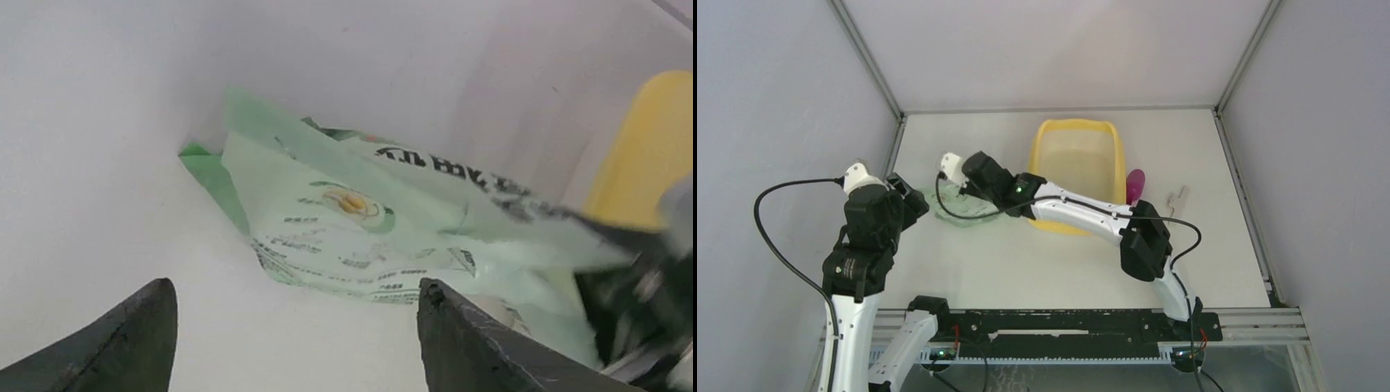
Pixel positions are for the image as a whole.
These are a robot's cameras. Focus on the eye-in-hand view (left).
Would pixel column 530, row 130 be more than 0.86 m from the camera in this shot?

no

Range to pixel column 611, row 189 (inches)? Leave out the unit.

18.7

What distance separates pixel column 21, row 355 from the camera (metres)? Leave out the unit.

0.361

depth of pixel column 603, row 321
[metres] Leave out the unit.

0.238

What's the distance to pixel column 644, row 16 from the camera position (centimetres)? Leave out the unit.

67.4

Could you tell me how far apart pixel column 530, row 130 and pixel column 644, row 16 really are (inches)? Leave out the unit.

8.9

